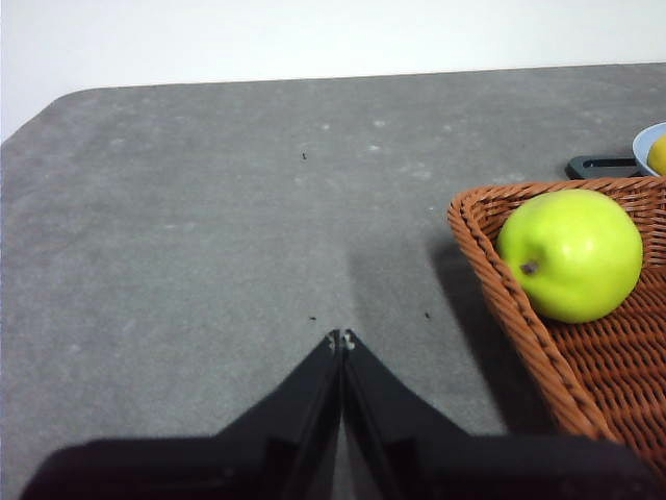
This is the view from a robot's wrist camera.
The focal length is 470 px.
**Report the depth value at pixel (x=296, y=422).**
83 mm

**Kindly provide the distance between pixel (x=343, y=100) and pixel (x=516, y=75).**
285 mm

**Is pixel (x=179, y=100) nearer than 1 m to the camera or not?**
yes

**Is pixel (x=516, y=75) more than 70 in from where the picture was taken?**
no

